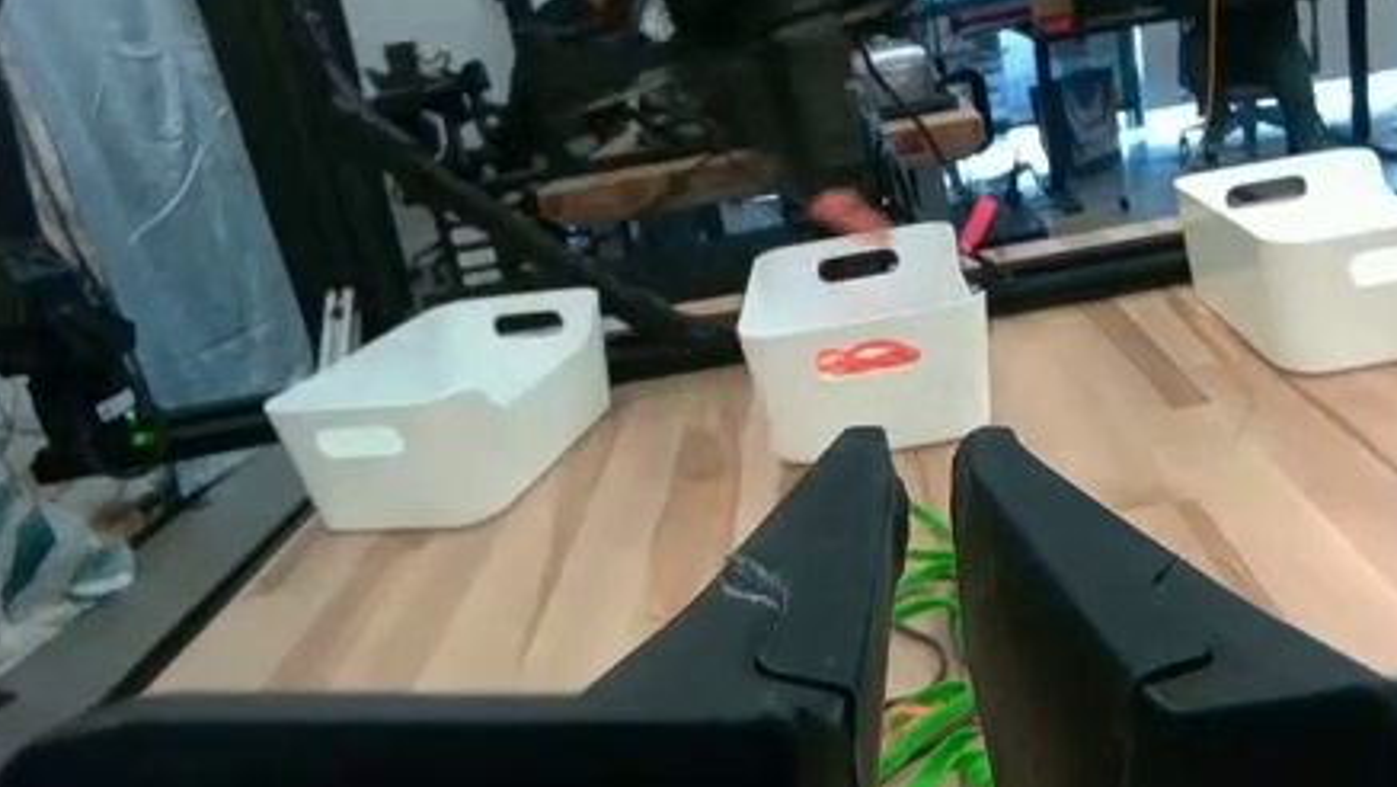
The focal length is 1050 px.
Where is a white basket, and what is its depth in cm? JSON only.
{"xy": [436, 420], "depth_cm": 56.8}
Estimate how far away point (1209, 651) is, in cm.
6.3
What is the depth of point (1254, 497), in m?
0.47
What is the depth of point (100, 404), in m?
0.68
